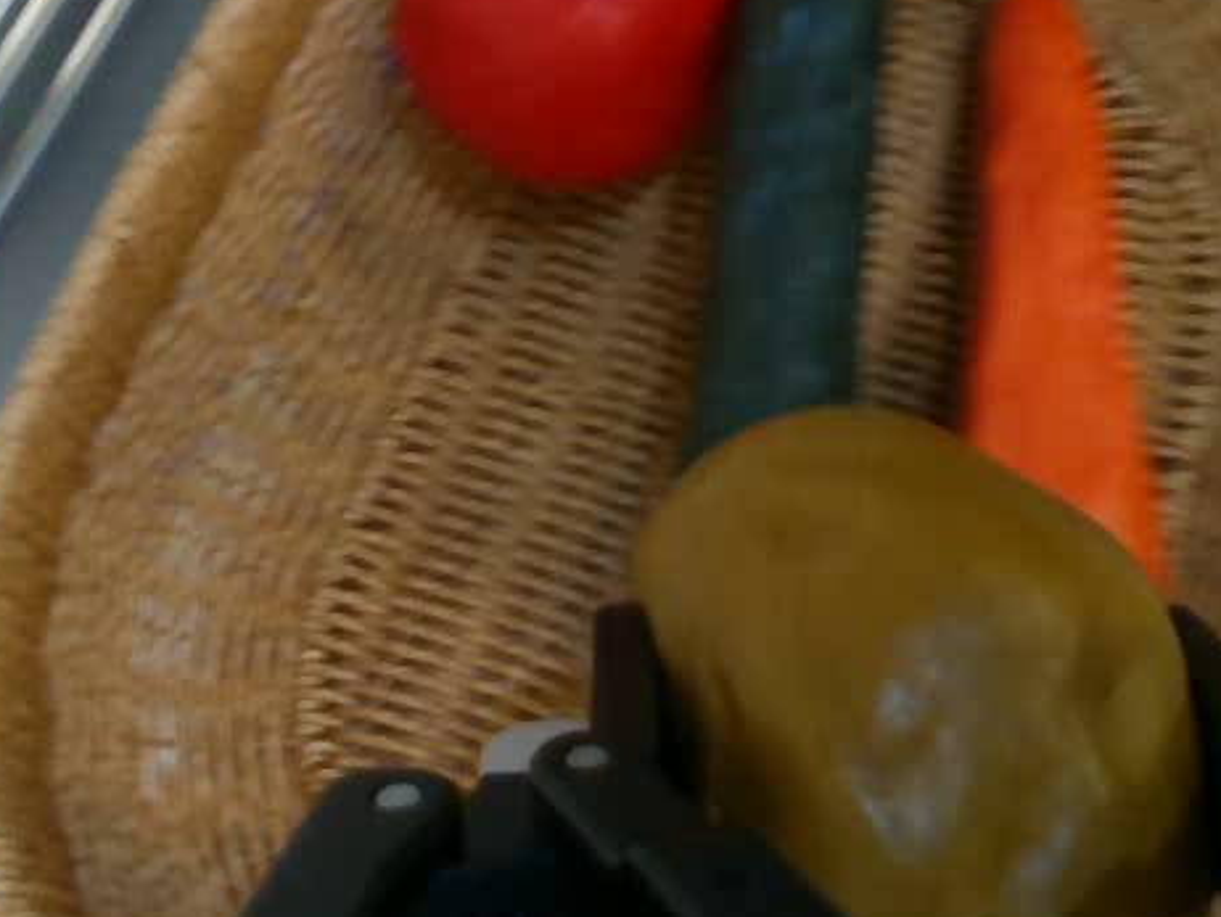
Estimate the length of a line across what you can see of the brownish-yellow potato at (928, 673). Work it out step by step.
True span: about 4.9 cm
Endpoints: (683, 695), (1180, 651)
Span in the image = sqrt((1180 - 683)^2 + (695 - 651)^2) = 499 px
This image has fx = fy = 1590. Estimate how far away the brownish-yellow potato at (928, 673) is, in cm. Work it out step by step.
Distance from the camera = focal length * true span / span in the image = 1590 * 4.9 / 499 = 15.6 cm
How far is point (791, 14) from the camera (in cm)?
34.1
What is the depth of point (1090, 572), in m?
0.158
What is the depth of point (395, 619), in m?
0.359
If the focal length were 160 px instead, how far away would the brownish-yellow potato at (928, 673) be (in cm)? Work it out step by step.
Distance from the camera = focal length * true span / span in the image = 160 * 4.9 / 499 = 1.6 cm
